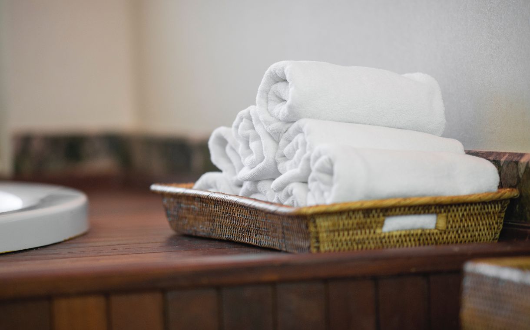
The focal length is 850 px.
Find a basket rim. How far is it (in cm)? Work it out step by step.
Position in the image: (338, 206)
Opposite edges: (150, 188), (515, 196)
Size in the image = √((515 − 150)² + (196 − 188)²) = 365 px
Physical size ≈ 37.6 cm
Distance = focal length × physical size ÷ size in the image = 850 × 37.6 ÷ 365 = 87.6 cm
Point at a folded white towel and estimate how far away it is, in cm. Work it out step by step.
Position in the image: (395, 175)
Opposite edges: (309, 176), (496, 175)
Size in the image = √((496 − 309)² + (176 − 175)²) = 187 px
Physical size ≈ 18.7 cm
Distance = focal length × physical size ÷ size in the image = 850 × 18.7 ÷ 187 = 85.0 cm
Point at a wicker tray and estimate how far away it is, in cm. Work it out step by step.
Position in the image: (331, 220)
Opposite edges: (167, 215), (501, 223)
Size in the image = √((501 − 167)² + (223 − 215)²) = 334 px
Physical size ≈ 34.8 cm
Distance = focal length × physical size ÷ size in the image = 850 × 34.8 ÷ 334 = 88.6 cm
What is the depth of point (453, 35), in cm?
103.2
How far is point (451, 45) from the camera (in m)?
1.036
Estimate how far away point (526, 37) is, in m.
0.939
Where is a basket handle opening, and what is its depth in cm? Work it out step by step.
Position in the image: (415, 222)
Opposite edges: (382, 224), (447, 220)
Size in the image = √((447 − 382)² + (224 − 220)²) = 65 px
Physical size ≈ 6.5 cm
Distance = focal length × physical size ÷ size in the image = 850 × 6.5 ÷ 65 = 85.0 cm
